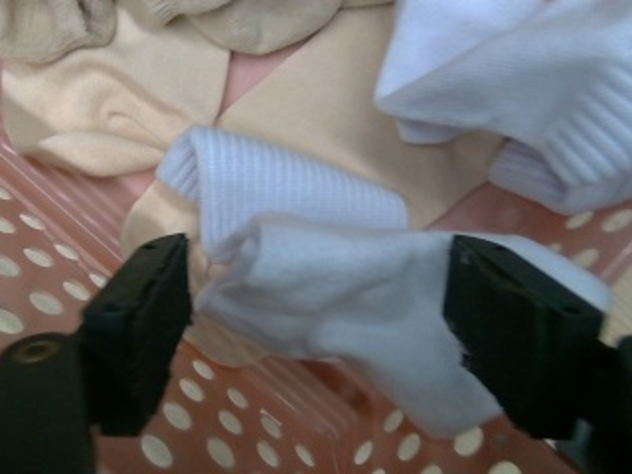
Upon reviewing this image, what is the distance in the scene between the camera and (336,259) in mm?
95

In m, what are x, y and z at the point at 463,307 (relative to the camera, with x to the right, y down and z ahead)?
(0.031, 0.015, 0.094)

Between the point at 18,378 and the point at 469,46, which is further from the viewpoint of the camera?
the point at 469,46

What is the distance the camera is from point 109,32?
0.476 ft

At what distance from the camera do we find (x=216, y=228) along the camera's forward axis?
0.133 m

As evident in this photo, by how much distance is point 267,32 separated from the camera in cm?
14.9

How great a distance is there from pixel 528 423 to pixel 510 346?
12mm

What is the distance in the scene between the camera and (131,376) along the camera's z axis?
2.54 inches

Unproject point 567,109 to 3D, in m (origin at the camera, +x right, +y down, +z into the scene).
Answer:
(0.058, -0.030, 0.105)

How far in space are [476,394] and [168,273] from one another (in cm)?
7.6

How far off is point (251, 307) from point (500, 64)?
0.085 m

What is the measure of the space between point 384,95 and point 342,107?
0.027 m

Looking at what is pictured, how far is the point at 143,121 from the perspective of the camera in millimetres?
150

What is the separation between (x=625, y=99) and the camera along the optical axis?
99 mm

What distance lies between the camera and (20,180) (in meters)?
0.148

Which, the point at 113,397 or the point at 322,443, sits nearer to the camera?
the point at 113,397

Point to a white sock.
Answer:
[346, 297]

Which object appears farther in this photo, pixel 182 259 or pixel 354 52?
pixel 354 52
